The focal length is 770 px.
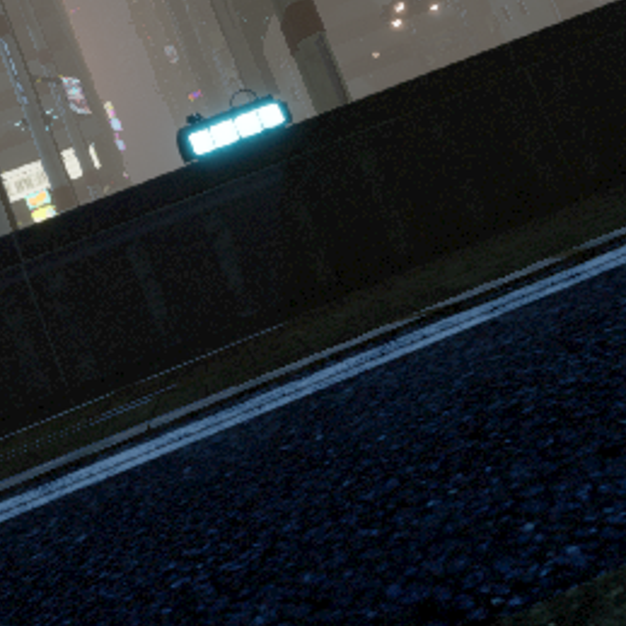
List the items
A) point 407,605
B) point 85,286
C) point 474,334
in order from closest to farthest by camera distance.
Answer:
point 407,605, point 474,334, point 85,286

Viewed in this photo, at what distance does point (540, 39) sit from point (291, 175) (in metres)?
3.35

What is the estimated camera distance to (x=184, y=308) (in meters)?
8.33

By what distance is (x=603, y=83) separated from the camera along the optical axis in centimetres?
882

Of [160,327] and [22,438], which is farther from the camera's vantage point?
[160,327]

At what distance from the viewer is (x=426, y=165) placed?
859cm

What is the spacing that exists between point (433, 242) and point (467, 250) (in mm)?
371

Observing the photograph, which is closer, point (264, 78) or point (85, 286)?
point (85, 286)

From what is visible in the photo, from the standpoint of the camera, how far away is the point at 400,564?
2026 mm

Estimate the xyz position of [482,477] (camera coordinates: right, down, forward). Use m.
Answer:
(0.47, 0.45, 2.36)

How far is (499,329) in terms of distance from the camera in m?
4.13

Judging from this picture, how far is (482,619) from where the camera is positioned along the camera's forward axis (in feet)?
5.47

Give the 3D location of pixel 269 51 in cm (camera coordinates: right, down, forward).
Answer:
(-364, -2178, 6150)

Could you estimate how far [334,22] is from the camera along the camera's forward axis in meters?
59.1

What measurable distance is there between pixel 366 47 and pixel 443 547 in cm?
6168

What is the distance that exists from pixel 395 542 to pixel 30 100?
37.4 meters

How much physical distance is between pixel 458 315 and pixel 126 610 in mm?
3085

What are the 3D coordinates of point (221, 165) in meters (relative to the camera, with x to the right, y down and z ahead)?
(-1.04, -1.67, 8.43)

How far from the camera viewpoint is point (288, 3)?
21.4m

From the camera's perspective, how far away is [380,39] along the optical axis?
5970 cm

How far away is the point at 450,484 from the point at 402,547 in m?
0.34

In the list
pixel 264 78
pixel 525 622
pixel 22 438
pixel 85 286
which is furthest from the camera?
pixel 264 78
